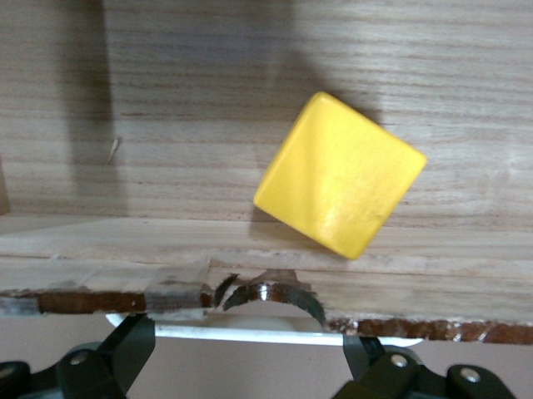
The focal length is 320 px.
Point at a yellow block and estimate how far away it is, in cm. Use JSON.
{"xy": [339, 174], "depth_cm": 12.1}
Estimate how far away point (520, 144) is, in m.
0.164
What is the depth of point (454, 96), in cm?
16.0
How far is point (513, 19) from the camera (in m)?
0.152
